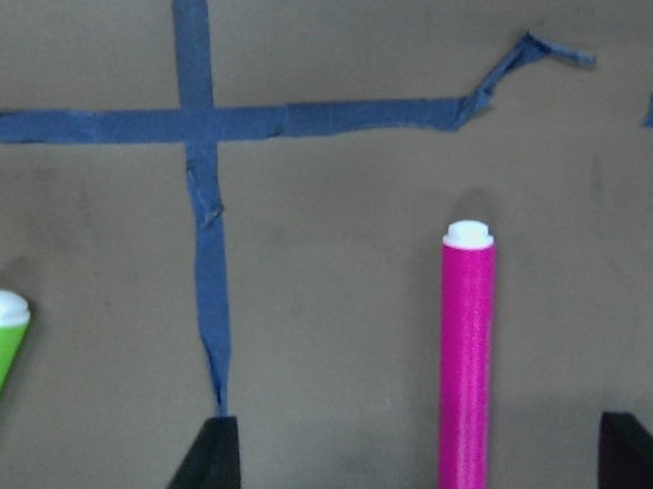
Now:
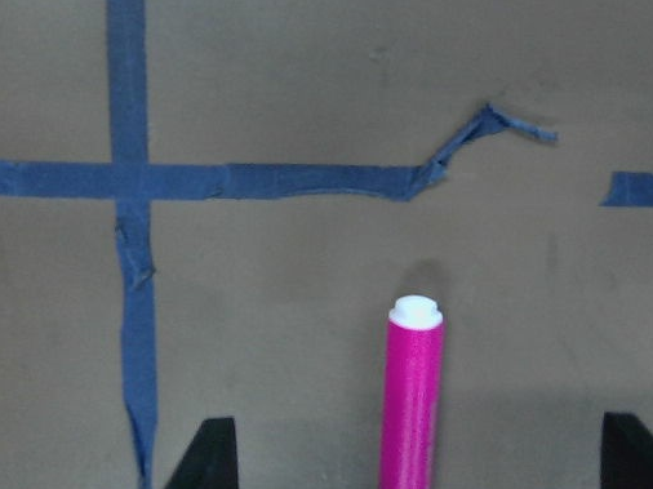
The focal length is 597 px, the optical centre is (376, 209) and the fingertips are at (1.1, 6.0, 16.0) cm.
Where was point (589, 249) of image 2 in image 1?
[631, 170]
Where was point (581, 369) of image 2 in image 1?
[629, 288]
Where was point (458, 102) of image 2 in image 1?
[499, 33]
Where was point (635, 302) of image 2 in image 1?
out of view
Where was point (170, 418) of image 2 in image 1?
[243, 348]
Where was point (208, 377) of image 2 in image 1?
[276, 307]
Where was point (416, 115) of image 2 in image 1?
[460, 47]
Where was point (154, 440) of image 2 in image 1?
[228, 369]
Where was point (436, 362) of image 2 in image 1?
[489, 281]
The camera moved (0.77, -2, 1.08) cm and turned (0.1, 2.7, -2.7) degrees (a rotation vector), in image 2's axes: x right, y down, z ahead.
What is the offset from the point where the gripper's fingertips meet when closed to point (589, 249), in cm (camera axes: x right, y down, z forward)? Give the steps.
Match in image 1: (631, 170)
Lens distortion: small
Corrected for the turn = (631, 170) rotated by (-0.1, -2.7, 2.7) degrees = (600, 183)
Disparity in y = 183 - 249 = -66 px
Pixels from centre = 183 - 209 = -26 px
Depth = (focal length · move down - pixels from centre · move ahead) / disparity = (597 · (-2) - (-26) · 1.08) / (-66) = (-1194 - (-28.08)) / (-66) = -1165.92 / (-66) = 17.7 cm
Right of the camera = (x - centre x) · depth / focal length = (589 - 376) · 17.7 / 597 = 6.3 cm
Down from the camera = (y - centre y) · depth / focal length = (249 - 209) · 17.7 / 597 = 1.2 cm
Offset = (right, down, depth) - fingertips = (6.3, 1.2, 17.7) - (1.1, 6.0, 16.0) = (5.2, -4.8, 1.7) cm
Would closing now pinch that exact spot? no
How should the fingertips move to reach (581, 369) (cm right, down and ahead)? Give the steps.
Match in image 1: (629, 288)
Lens distortion: small
Corrected for the turn = (629, 288) rotated by (-0.1, -2.7, 2.7) degrees = (593, 299)
Disparity in y = 299 - 369 = -70 px
Pixels from centre = 299 - 209 = 90 px
Depth = (focal length · move down - pixels from centre · move ahead) / disparity = (597 · (-2) - 90 · 1.08) / (-70) = (-1194 - 97.2) / (-70) = -1291.2 / (-70) = 18.4 cm
Right of the camera = (x - centre x) · depth / focal length = (581 - 376) · 18.4 / 597 = 6.3 cm
Down from the camera = (y - centre y) · depth / focal length = (369 - 209) · 18.4 / 597 = 4.9 cm
Offset = (right, down, depth) - fingertips = (6.3, 4.9, 18.4) - (1.1, 6.0, 16.0) = (5.2, -1.1, 2.4) cm
Would closing now pinch that exact spot? no
